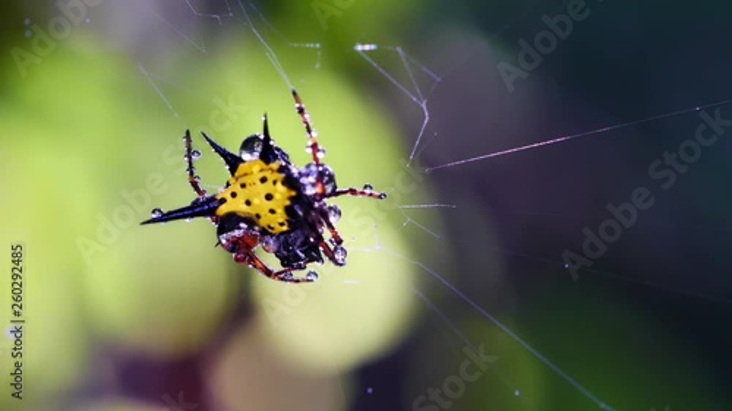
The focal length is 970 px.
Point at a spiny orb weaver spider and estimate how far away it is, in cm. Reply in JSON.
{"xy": [271, 204], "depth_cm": 6.7}
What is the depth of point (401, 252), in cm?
9.4
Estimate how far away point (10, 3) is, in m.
0.09
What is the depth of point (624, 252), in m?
0.10
